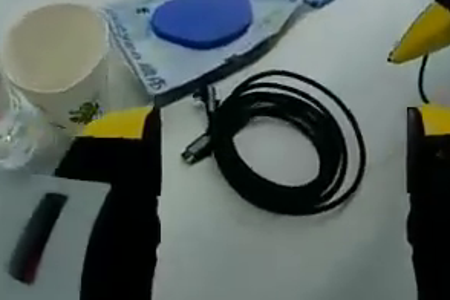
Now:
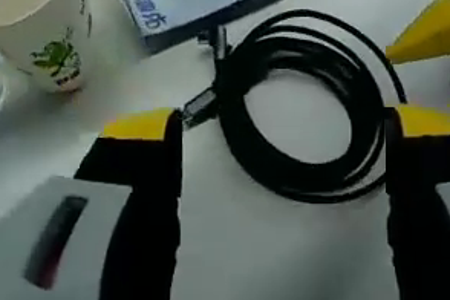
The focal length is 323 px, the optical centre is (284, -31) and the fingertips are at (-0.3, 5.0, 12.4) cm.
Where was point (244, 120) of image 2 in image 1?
[234, 156]
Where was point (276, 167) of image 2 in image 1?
[262, 191]
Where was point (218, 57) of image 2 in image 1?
[209, 110]
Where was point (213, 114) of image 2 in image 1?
[209, 152]
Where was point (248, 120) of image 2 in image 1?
[237, 155]
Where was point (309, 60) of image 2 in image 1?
[283, 108]
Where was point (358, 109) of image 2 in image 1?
[324, 144]
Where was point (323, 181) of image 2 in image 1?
[302, 199]
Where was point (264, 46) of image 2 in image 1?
[245, 99]
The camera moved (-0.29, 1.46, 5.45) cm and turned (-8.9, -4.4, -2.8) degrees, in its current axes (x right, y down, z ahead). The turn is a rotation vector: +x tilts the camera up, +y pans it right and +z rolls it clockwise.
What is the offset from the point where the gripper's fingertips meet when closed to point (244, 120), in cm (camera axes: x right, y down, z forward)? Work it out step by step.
Match in image 1: (234, 156)
Lens distortion: too large to triangulate
Depth by eye ≈ 15.0 cm
Right of the camera ≈ -2.0 cm
Down from the camera ≈ 7.6 cm
From the fingertips = (right, down, depth) − fingertips = (-2.0, 7.6, 15.0) − (-0.3, 5.0, 12.4) = (-1.7, 2.6, 2.6) cm
Is that point where the fingertips would close? no
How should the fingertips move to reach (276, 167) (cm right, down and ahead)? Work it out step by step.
Match in image 1: (262, 191)
Lens distortion: too large to triangulate
Depth by eye ≈ 13.8 cm
Right of the camera ≈ -0.4 cm
Down from the camera ≈ 9.8 cm
From the fingertips = (right, down, depth) − fingertips = (-0.4, 9.8, 13.8) − (-0.3, 5.0, 12.4) = (-0.1, 4.8, 1.4) cm
Is that point where the fingertips would close? no
